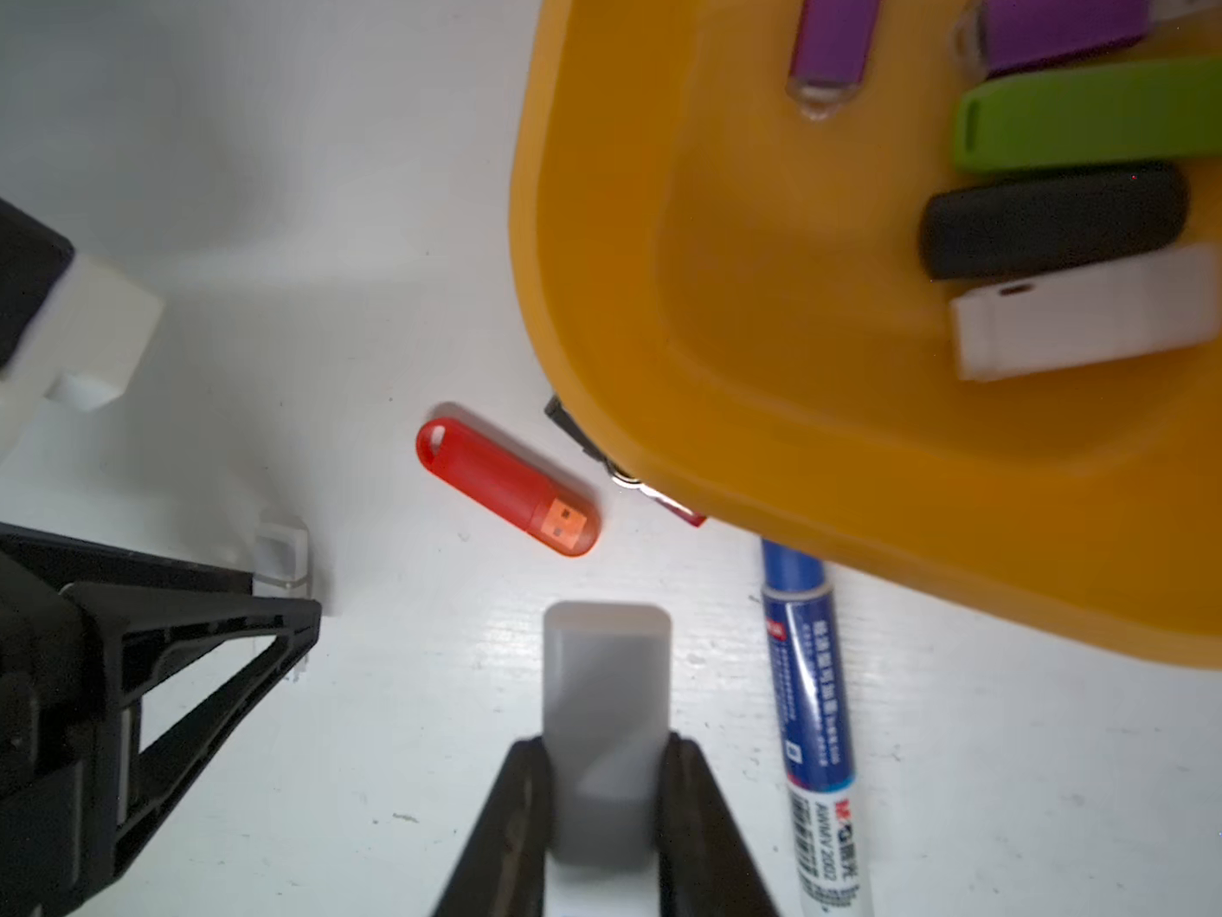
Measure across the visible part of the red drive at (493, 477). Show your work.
Real size ≈ 6.4 cm
Edges: (419, 430), (595, 541)
Apparent size = √((595 - 419)² + (541 - 430)²) = 208 px
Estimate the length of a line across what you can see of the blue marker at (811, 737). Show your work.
Real size ≈ 1.9 cm
Edges: (781, 741), (850, 732)
Apparent size = √((850 - 781)² + (741 - 732)²) = 70 px
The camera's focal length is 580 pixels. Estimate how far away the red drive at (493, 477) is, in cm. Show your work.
Depth = focal length · real size / apparent size = 580 · 6.4 / 208 = 17.8 cm
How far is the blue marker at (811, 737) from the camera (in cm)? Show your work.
Depth = focal length · real size / apparent size = 580 · 1.9 / 70 = 15.7 cm
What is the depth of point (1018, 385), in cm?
14.6
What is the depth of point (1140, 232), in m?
0.13
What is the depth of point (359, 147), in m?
0.18
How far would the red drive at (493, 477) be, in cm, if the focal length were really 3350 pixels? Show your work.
Depth = focal length · real size / apparent size = 3350 · 6.4 / 208 = 103.1 cm
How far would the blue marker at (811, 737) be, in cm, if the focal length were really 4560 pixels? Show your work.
Depth = focal length · real size / apparent size = 4560 · 1.9 / 70 = 123.8 cm
